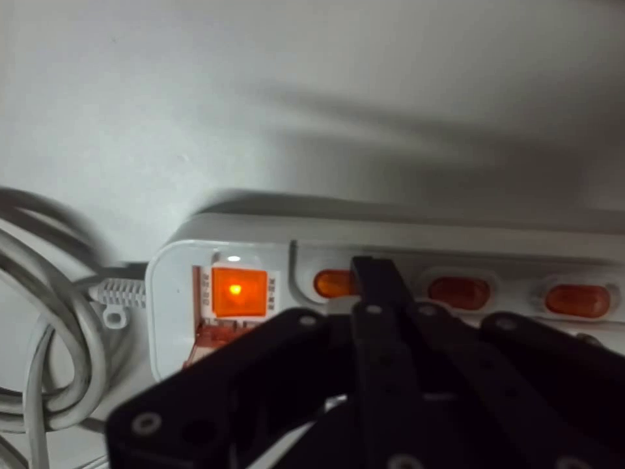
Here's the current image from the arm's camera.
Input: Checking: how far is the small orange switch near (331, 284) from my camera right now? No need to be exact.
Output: ~176 mm
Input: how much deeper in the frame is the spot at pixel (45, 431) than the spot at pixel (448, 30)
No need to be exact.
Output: ~53 mm
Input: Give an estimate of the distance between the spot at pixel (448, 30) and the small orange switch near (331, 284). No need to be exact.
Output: ~105 mm
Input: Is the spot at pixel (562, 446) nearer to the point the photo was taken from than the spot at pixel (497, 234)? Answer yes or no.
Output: yes
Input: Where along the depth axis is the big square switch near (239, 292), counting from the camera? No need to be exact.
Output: ~178 mm
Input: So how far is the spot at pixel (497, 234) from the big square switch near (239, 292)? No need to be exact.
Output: ~104 mm
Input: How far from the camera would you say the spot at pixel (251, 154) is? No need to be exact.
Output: ~200 mm
